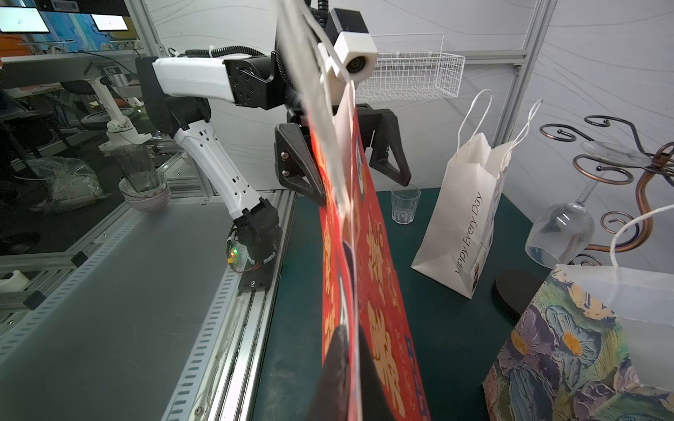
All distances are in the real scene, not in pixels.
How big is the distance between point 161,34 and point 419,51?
0.677 m

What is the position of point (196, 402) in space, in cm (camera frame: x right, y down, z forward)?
(-23.8, 29.4, 37.7)

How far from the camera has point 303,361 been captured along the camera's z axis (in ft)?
1.393

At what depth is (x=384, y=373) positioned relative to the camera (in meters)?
0.092

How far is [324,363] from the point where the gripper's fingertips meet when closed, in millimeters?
23

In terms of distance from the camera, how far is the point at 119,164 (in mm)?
665

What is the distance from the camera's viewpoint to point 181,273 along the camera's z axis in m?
0.573

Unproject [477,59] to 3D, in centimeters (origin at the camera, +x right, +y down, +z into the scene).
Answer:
(37.4, -38.7, 67.2)

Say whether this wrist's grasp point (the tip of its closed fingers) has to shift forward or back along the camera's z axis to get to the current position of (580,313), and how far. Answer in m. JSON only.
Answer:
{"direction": "forward", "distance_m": 0.131}

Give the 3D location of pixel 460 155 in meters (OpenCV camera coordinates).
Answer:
(0.234, -0.095, 0.483)

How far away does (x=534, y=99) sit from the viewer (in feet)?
2.271

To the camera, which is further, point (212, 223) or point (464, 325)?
point (212, 223)

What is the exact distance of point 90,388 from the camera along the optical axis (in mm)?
391

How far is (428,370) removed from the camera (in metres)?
0.414

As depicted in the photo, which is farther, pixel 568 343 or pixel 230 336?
pixel 230 336

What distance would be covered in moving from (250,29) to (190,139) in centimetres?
35.4

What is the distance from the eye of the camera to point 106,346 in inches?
17.37

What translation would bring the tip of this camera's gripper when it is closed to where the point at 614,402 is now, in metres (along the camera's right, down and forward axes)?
(0.202, 0.089, 0.084)

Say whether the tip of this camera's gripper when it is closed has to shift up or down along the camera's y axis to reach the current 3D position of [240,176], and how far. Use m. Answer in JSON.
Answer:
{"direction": "up", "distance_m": 0.107}

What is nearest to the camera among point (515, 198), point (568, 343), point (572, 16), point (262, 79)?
point (568, 343)

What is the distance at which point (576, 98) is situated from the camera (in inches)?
22.54

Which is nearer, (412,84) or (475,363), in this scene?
(475,363)

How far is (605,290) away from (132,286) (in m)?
0.814

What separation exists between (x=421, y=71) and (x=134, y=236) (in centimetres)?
92.8

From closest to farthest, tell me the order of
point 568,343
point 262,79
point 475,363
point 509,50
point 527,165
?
point 568,343 < point 262,79 < point 475,363 < point 509,50 < point 527,165

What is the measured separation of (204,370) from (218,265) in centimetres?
23.2

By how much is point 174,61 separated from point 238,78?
129 mm
